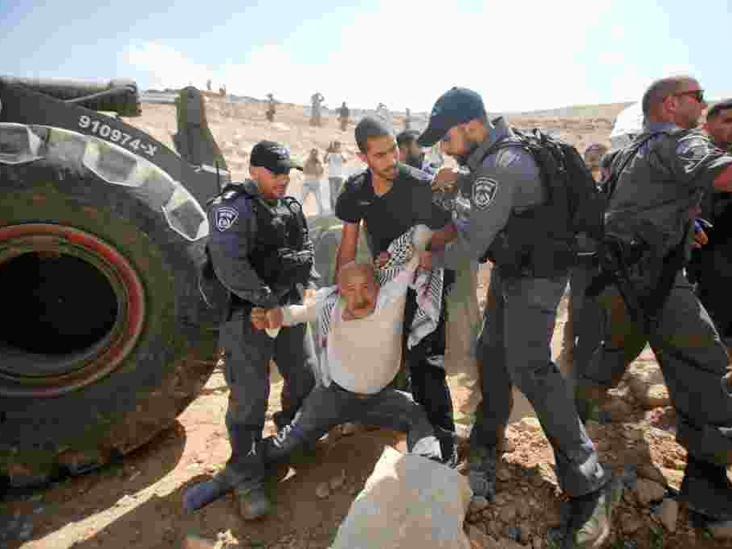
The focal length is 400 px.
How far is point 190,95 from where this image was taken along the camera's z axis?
4.14 m

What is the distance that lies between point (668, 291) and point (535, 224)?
789 mm

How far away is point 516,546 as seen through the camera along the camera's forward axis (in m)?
1.74

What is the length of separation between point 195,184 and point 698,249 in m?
4.08

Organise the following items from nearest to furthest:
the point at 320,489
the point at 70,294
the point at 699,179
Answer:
the point at 699,179 → the point at 320,489 → the point at 70,294

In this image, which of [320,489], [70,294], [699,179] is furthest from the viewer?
[70,294]

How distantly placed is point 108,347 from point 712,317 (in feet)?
13.8

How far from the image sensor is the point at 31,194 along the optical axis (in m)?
2.19

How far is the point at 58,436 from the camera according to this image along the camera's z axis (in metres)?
2.35

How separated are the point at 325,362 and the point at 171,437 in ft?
4.72

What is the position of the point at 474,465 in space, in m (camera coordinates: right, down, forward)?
(0.63, 1.10, 2.27)

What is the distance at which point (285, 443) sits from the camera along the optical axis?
2331mm

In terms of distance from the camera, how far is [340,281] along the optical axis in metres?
2.15

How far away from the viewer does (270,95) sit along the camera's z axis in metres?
22.0

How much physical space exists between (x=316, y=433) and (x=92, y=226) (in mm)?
1721

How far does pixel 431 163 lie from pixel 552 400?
2.95 m

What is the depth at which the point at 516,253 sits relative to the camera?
1.85 meters

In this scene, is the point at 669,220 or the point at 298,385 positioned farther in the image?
the point at 298,385

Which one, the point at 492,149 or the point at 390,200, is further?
the point at 390,200

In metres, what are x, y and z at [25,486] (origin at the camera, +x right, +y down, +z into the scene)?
(-2.06, 1.28, 2.48)

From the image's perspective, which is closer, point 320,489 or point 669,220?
point 669,220

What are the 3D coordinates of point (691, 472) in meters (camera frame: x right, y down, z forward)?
(1.63, 0.99, 1.94)

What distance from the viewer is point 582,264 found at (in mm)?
2890
